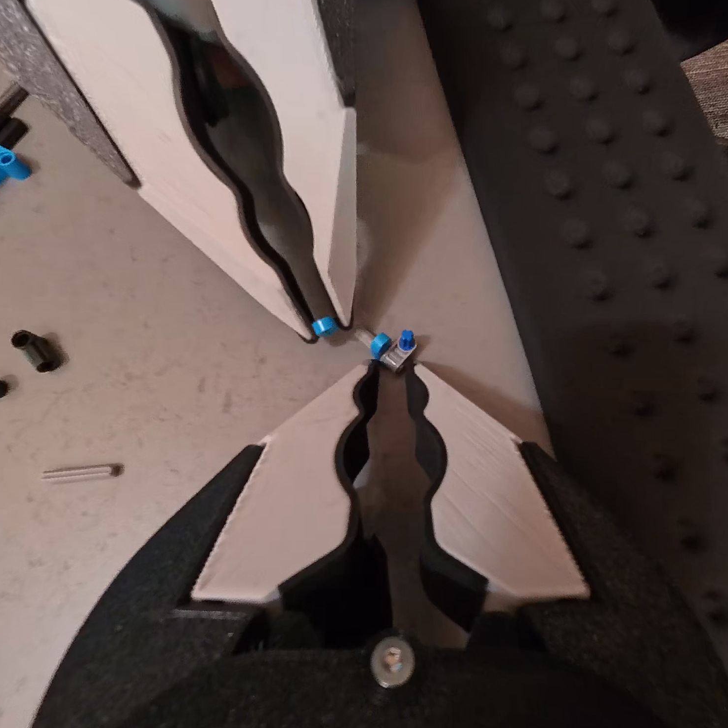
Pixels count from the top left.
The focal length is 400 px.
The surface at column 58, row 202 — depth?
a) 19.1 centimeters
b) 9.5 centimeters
a
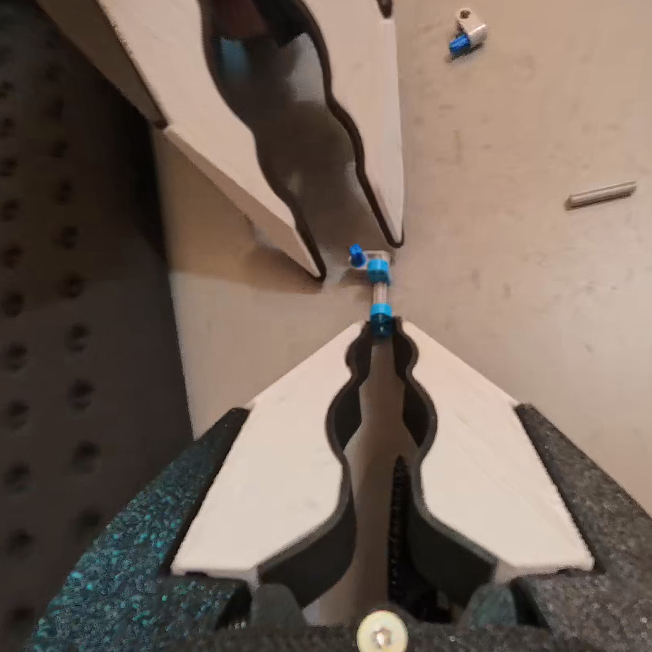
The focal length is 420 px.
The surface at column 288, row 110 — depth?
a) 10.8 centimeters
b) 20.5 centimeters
b
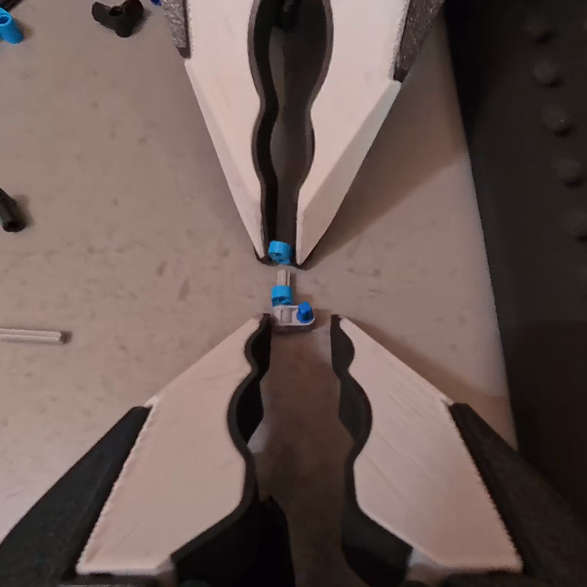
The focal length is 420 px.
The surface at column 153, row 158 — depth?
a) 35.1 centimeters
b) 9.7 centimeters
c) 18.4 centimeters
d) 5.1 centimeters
c
